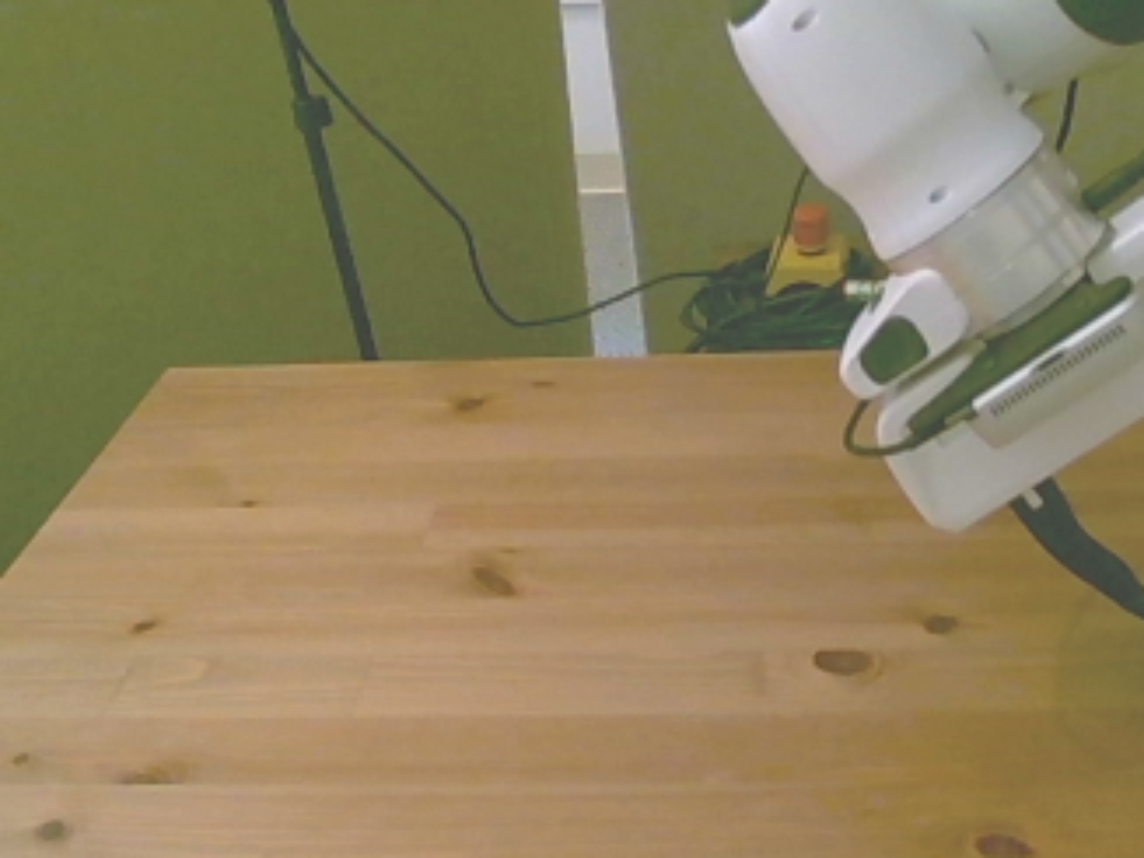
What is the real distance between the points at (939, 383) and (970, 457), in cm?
4.3
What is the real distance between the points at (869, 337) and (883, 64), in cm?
11.9
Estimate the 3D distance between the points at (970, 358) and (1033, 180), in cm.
8.2
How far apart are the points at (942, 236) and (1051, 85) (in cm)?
10.0
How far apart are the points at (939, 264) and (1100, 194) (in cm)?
7.8
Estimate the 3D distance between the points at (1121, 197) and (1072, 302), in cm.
5.0
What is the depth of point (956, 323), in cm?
57.7
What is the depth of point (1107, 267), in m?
0.580
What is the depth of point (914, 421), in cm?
61.9
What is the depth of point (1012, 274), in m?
0.561
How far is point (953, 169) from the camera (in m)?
0.552
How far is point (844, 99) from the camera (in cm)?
54.4
